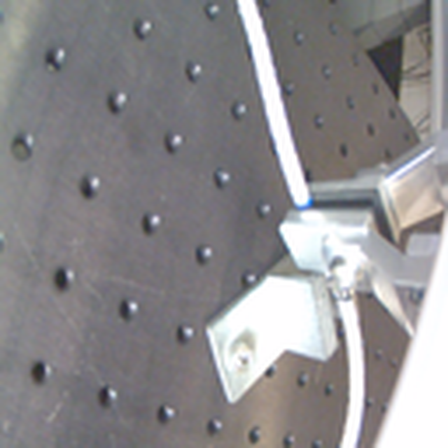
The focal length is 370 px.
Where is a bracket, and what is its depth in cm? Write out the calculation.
Position in the image: (264, 337)
Endpoints: (215, 355), (326, 304)
Span in pixels = sqrt((326 - 215)**2 + (355 - 304)**2) = 122 px
Physical span ~ 4.7 cm
Distance = focal length * physical span / span in pixels = 370 * 4.7 / 122 = 14.3 cm
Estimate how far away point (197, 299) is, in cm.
14.0
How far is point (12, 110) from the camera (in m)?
0.101
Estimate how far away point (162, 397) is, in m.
0.130
